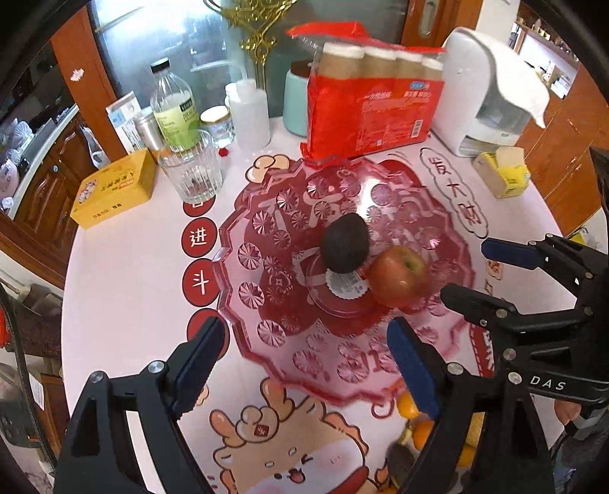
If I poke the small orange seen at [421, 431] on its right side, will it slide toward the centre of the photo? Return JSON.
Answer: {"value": "yes"}
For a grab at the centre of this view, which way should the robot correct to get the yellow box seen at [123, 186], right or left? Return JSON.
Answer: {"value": "left"}
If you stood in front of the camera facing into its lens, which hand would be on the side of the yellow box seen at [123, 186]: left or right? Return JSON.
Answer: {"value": "right"}
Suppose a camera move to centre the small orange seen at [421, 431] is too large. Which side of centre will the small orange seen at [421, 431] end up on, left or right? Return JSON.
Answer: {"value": "left"}
